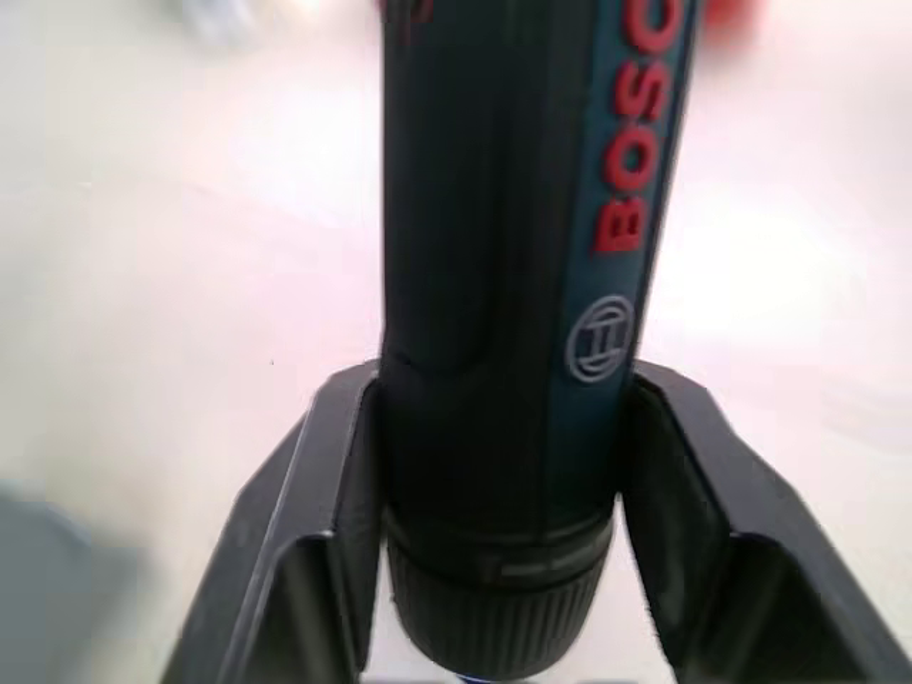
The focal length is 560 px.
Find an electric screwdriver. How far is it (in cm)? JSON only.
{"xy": [556, 100], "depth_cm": 5.6}
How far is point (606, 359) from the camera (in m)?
0.068
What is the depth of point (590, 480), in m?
0.074
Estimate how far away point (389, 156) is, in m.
0.067
